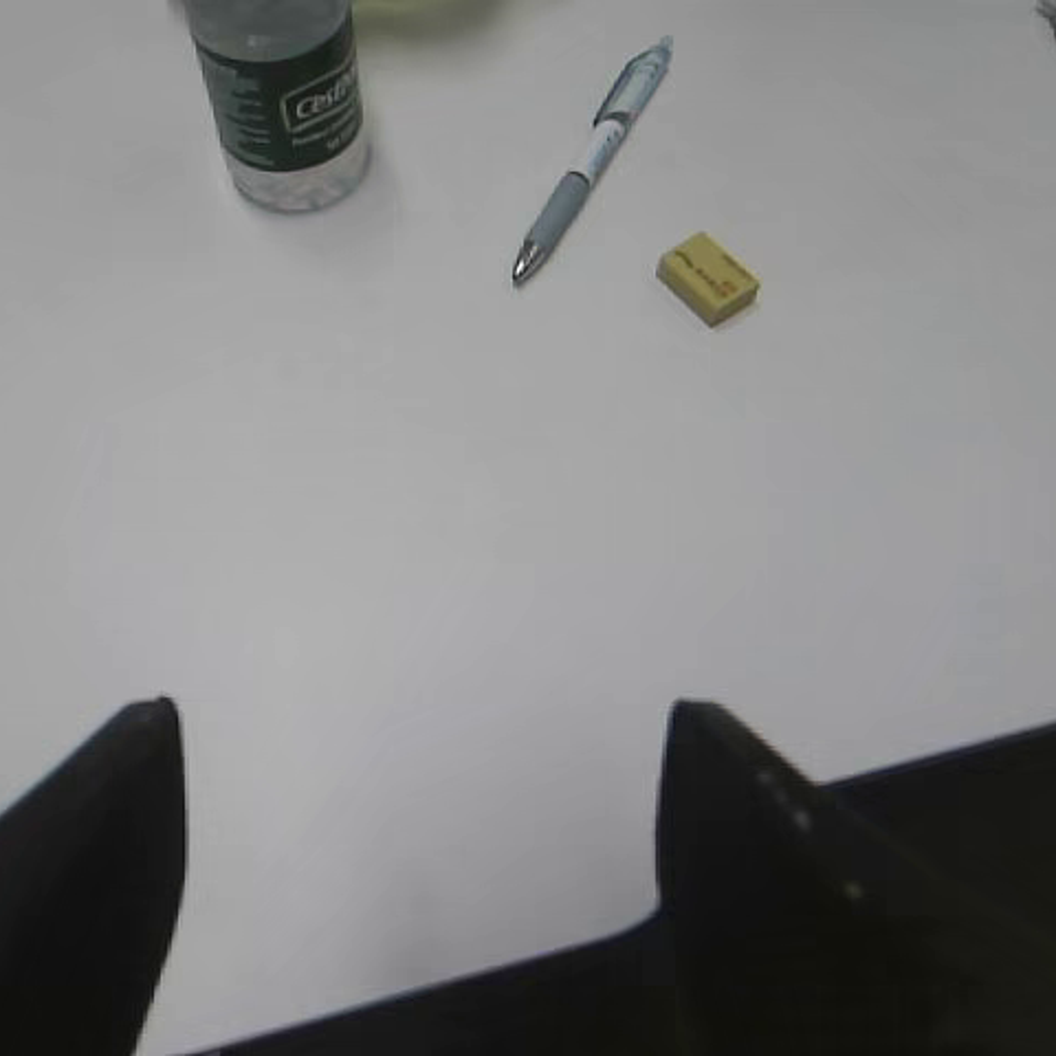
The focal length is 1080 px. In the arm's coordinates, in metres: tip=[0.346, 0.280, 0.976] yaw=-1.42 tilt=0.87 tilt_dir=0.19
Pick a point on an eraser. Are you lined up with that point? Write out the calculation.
Eraser: pixel (707, 280)
Where the gripper would land if it went straight down: (431, 975)
Error right in the image ~ 0.102 m
Error up in the image ~ 0.234 m
Image right, in the arm's axes = (cos(yaw), sin(yaw)) = (cos(-1.42), sin(-1.42)) = (0.150, -0.989)
Image up, in the arm's axes = (-sin(yaw), cos(yaw)) = (0.989, 0.150)
Move = error right * image right + error up * image up = 0.102 * (0.150, -0.989) + 0.234 * (0.989, 0.150) = (0.247, -0.066) m
Target = tip + move = (0.346, 0.280) + (0.247, -0.066) = (0.593, 0.214) m
Distance to move = sqrt(0.247**2 + (-0.066)**2) = 0.256 m
Lined up (within 0.02 m)? 0.256 >= 0.02, so no
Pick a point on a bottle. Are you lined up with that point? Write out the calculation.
Bottle: pixel (273, 100)
Where the gripper would land if it went straight down: (431, 975)
Error right in the image ~ -0.055 m
Error up in the image ~ 0.279 m
Image right, in the arm's axes = (cos(yaw), sin(yaw)) = (cos(-1.42), sin(-1.42)) = (0.150, -0.989)
Image up, in the arm's axes = (-sin(yaw), cos(yaw)) = (0.989, 0.150)
Move = error right * image right + error up * image up = -0.055 * (0.150, -0.989) + 0.279 * (0.989, 0.150) = (0.268, 0.096) m
Target = tip + move = (0.346, 0.280) + (0.268, 0.096) = (0.614, 0.376) m
Distance to move = sqrt(0.268**2 + 0.096**2) = 0.285 m
Lined up (within 0.02 m)? 0.285 >= 0.02, so no
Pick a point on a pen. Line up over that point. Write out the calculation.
Pen: pixel (592, 159)
Where the gripper would land if it went straight down: (431, 975)
Error right in the image ~ 0.065 m
Error up in the image ~ 0.298 m
Image right, in the arm's axes = (cos(yaw), sin(yaw)) = (cos(-1.42), sin(-1.42)) = (0.150, -0.989)
Image up, in the arm's axes = (-sin(yaw), cos(yaw)) = (0.989, 0.150)
Move = error right * image right + error up * image up = 0.065 * (0.150, -0.989) + 0.298 * (0.989, 0.150) = (0.304, -0.020) m
Target = tip + move = (0.346, 0.280) + (0.304, -0.020) = (0.650, 0.260) m
Distance to move = sqrt(0.304**2 + (-0.020)**2) = 0.305 m
Lined up before moving (within 0.02 m)? 0.305 >= 0.02, so no
